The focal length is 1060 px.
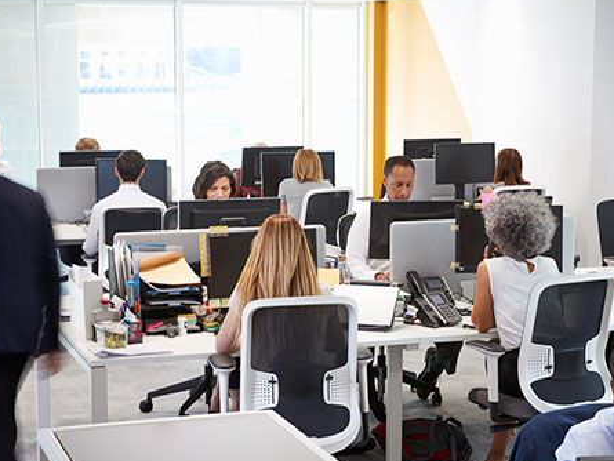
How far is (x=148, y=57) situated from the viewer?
39.4 ft

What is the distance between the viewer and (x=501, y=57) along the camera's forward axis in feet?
34.5

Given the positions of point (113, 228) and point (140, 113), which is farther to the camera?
point (140, 113)

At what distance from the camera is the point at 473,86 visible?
36.4 feet

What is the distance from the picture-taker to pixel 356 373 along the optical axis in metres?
4.17

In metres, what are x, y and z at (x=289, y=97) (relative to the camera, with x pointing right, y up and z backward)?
(-0.21, 1.59, -12.75)

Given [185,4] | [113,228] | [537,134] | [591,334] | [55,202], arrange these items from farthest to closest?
[185,4] → [537,134] → [55,202] → [113,228] → [591,334]

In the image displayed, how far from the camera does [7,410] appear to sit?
12.0 ft

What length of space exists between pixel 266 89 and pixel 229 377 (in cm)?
870

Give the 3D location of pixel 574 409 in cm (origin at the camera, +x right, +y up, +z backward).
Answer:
(63, -42, -249)

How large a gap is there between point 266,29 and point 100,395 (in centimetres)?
886

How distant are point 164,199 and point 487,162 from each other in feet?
9.26

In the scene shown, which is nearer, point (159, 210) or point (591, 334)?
point (591, 334)

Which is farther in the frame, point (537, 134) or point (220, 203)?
point (537, 134)

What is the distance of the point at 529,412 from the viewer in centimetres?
441

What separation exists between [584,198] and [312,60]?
4.69 meters

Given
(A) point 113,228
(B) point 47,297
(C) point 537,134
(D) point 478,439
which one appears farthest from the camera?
(C) point 537,134

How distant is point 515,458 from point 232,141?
10.3m

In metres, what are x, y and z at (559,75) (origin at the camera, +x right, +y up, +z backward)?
(2.25, 1.38, -9.44)

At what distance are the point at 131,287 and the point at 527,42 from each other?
6351mm

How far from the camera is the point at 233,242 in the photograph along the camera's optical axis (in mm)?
4879

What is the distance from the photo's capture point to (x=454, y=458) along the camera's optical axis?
16.2 feet

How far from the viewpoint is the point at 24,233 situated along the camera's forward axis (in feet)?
11.7
